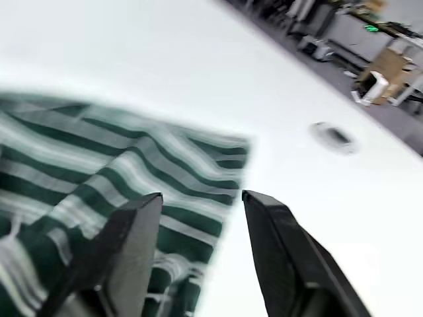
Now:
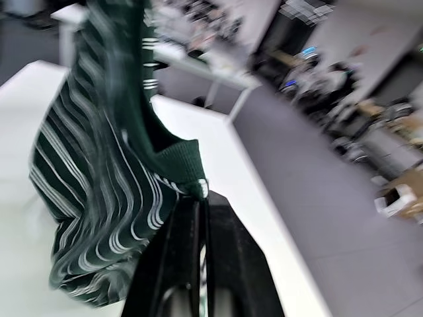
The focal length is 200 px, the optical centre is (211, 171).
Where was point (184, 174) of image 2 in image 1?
moved
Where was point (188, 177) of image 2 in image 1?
moved
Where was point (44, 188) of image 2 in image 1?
out of view
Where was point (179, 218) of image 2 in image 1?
on the gripper
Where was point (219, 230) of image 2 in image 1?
on the gripper
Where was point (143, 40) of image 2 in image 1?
moved
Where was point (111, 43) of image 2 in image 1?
moved
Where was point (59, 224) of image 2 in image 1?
out of view
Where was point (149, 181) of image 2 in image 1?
moved
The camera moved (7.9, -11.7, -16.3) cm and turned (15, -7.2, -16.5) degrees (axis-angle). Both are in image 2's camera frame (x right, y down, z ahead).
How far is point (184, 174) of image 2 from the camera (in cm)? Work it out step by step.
In image 1: it moved, so can't triangulate
Depth by eye ~ 8.5 cm
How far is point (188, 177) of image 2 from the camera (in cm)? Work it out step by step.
In image 1: it moved, so can't triangulate
Depth by eye ~ 8.4 cm
